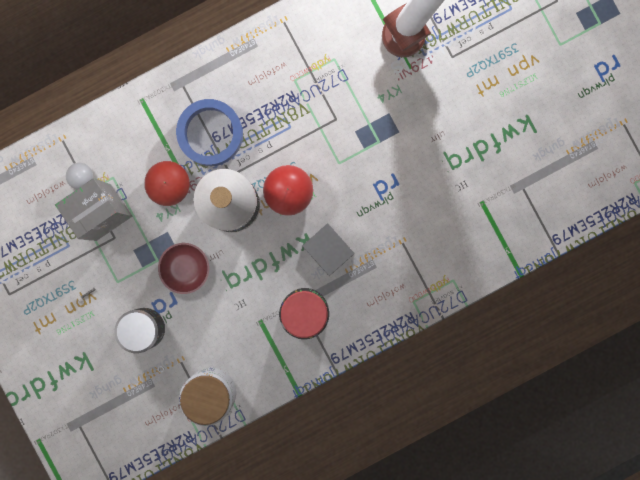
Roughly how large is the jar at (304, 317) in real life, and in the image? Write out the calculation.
Actual size ~ 7.5 cm
Opposite edges: (304, 288), (304, 338)
Size in pixels = 338 - 288 = 50 px
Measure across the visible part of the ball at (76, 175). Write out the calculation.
Actual size ~ 4.1 cm
Opposite edges: (67, 182), (88, 167)
Size in pixels = sqrt((88 - 67)**2 + (182 - 167)**2) = 26 px
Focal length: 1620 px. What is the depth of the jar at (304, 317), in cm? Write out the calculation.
Depth = focal length * actual size / size in pixels = 1620 * 7.5 / 50 = 243.0 cm
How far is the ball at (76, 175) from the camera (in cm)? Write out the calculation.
Depth = focal length * actual size / size in pixels = 1620 * 4.1 / 26 = 255.5 cm
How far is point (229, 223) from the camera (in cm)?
232.1
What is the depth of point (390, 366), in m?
3.379
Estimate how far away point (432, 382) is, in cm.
337.9
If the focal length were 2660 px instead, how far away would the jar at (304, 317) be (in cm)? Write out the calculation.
Depth = focal length * actual size / size in pixels = 2660 * 7.5 / 50 = 399.0 cm
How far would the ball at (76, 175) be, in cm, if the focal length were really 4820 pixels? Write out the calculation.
Depth = focal length * actual size / size in pixels = 4820 * 4.1 / 26 = 760.1 cm
